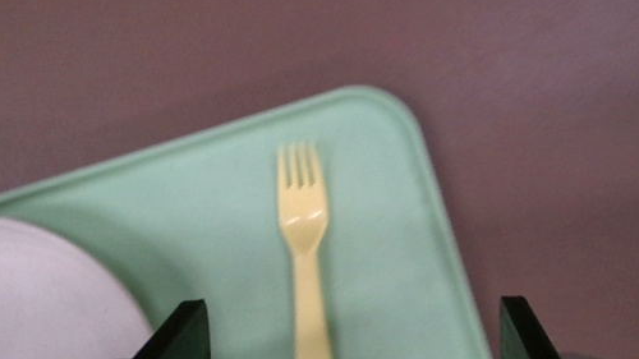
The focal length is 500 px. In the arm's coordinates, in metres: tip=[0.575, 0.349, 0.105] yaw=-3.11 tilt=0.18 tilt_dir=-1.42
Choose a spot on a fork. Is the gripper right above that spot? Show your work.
Fork: at (300, 183)
Where the gripper would land: (370, 252)
Error right in the picture ≈ -0.036 m
Error up in the picture ≈ 0.037 m
Picture right, in the arm's axes = (cos(yaw), sin(yaw)) = (cos(-3.11), sin(-3.11)) = (-1.000, -0.032)
Picture up, in the arm's axes = (-sin(yaw), cos(yaw)) = (0.032, -1.000)
Move = error right × picture right + error up × picture up = -0.036 × (-1.000, -0.032) + 0.037 × (0.032, -1.000) = (0.037, -0.036) m
Goal = tip + move = (0.575, 0.349) + (0.037, -0.036) = (0.612, 0.313) m
Distance to move = √(0.037² + (-0.036)²) = 0.052 m
Lined up (within 0.02 m)? 0.052 ≥ 0.02, so no
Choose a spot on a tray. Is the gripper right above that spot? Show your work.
Tray: at (175, 215)
Where the gripper would land: (370, 252)
Error right in the picture ≈ -0.103 m
Error up in the picture ≈ 0.021 m
Picture right, in the arm's axes = (cos(yaw), sin(yaw)) = (cos(-3.11), sin(-3.11)) = (-1.000, -0.032)
Picture up, in the arm's axes = (-sin(yaw), cos(yaw)) = (0.032, -1.000)
Move = error right × picture right + error up × picture up = -0.103 × (-1.000, -0.032) + 0.021 × (0.032, -1.000) = (0.104, -0.018) m
Goal = tip + move = (0.575, 0.349) + (0.104, -0.018) = (0.679, 0.331) m
Distance to move = √(0.104² + (-0.018)²) = 0.106 m
Lined up (within 0.02 m)? 0.106 ≥ 0.02, so no
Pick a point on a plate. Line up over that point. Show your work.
Plate: at (56, 317)
Where the gripper would land: (370, 252)
Error right in the picture ≈ -0.164 m
Error up in the picture ≈ -0.031 m
Picture right, in the arm's axes = (cos(yaw), sin(yaw)) = (cos(-3.11), sin(-3.11)) = (-1.000, -0.032)
Picture up, in the arm's axes = (-sin(yaw), cos(yaw)) = (0.032, -1.000)
Move = error right × picture right + error up × picture up = -0.164 × (-1.000, -0.032) + (-0.031) × (0.032, -1.000) = (0.163, 0.036) m
Goal = tip + move = (0.575, 0.349) + (0.163, 0.036) = (0.738, 0.385) m
Distance to move = √(0.163² + 0.036²) = 0.167 m
Lined up before moving (within 0.02 m)? 0.167 ≥ 0.02, so no
